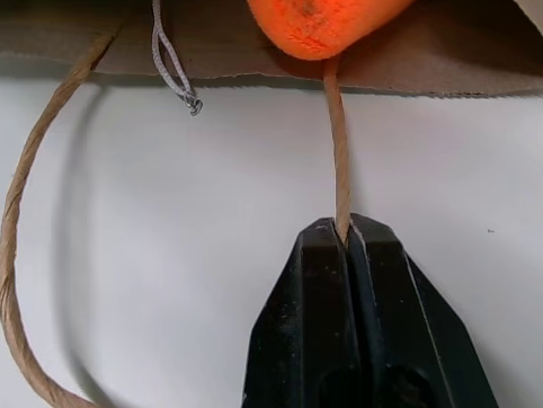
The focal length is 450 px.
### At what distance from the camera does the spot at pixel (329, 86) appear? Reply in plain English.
Roughly 11.3 cm.

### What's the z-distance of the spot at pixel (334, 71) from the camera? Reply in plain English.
The spot at pixel (334, 71) sits about 11.4 cm away.

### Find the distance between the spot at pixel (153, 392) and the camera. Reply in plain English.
Somewhere near 9.5 cm.

